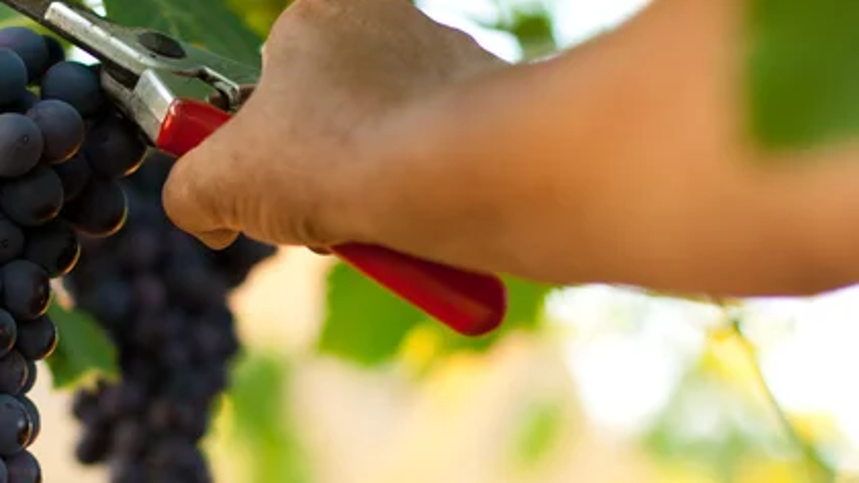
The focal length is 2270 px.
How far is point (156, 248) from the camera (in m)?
0.96
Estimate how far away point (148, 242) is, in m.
0.95
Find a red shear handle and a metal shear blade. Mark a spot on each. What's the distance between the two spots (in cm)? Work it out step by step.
Red shear handle: at (373, 260), depth ≈ 62.8 cm
Metal shear blade: at (123, 41), depth ≈ 70.1 cm
Difference across the image ≈ 10.1 cm
Depth difference = 70.1 − 62.8 = 7.3 cm
Total distance = √(difference across the image² + depth difference²) = √(10.1² + 7.3²) = 12.5 cm
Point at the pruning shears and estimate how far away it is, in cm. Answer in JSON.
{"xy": [207, 103], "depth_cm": 68.3}
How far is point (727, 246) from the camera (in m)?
0.50
